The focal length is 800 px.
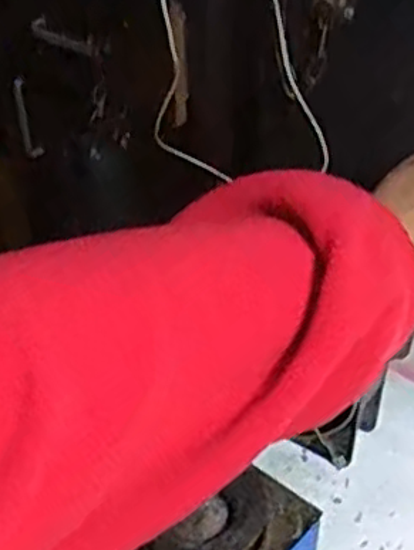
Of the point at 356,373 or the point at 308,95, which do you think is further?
the point at 308,95

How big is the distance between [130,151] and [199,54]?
0.455 ft

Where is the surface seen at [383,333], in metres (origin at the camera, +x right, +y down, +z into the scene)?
(0.070, 0.023, 0.321)

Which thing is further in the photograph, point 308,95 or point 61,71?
point 61,71

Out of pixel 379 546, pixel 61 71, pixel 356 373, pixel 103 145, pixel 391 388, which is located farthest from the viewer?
pixel 61 71

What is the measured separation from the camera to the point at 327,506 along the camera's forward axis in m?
0.478

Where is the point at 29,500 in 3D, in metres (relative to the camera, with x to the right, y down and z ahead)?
(-0.056, 0.071, 0.249)

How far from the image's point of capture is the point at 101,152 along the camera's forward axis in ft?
2.546

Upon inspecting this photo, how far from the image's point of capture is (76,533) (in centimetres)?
26.0

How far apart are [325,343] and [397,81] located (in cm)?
30.8

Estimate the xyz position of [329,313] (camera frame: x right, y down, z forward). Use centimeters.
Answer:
(4.7, 1.5, 30.7)

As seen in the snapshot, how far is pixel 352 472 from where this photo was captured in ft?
1.630

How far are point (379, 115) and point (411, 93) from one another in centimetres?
2.9

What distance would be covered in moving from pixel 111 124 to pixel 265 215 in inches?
18.33

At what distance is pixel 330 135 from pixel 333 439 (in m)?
0.230

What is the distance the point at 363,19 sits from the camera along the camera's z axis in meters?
0.551

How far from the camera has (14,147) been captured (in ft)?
3.142

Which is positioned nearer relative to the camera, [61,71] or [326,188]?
[326,188]

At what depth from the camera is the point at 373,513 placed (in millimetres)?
476

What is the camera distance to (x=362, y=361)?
1.057 feet

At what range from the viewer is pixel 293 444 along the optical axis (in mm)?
512

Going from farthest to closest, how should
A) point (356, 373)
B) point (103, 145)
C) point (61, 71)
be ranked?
1. point (61, 71)
2. point (103, 145)
3. point (356, 373)

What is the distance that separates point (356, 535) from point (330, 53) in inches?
12.94
